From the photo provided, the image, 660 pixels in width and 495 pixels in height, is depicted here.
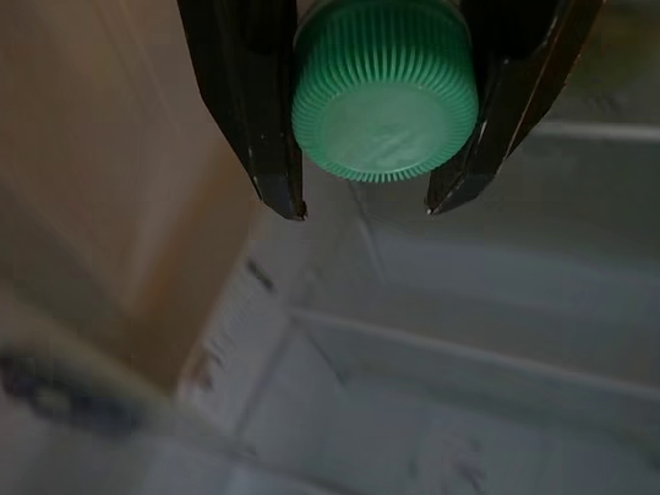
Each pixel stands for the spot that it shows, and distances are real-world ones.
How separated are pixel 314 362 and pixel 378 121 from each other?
0.56 metres

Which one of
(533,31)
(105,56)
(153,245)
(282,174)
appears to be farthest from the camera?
(153,245)

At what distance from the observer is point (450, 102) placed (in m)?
0.07

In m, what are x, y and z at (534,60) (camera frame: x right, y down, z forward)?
(0.028, -0.025, 0.066)

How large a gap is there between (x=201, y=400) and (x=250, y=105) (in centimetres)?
38.1

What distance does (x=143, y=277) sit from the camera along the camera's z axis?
34.0 centimetres

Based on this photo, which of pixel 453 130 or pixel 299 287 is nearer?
pixel 453 130

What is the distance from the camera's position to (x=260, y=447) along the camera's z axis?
20.09 inches

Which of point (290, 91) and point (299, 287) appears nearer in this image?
point (290, 91)

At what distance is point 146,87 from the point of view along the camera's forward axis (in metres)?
0.29

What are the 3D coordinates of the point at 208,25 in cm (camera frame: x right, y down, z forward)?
(-1.6, -2.9, 6.4)

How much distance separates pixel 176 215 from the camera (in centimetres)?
36.3

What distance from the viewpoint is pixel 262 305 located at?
485mm

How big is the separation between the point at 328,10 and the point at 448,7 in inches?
0.67

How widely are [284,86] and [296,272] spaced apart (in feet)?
1.57

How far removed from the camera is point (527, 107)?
7.4 cm

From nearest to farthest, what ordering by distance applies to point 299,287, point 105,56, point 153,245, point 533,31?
point 533,31
point 105,56
point 153,245
point 299,287

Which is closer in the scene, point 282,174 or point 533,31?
point 533,31

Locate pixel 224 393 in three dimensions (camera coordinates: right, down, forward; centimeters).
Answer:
(-9.8, 13.6, 44.2)

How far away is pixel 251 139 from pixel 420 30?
0.03m

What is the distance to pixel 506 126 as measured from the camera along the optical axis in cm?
7.8

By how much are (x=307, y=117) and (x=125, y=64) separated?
24.2 centimetres

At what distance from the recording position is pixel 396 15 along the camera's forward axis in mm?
68
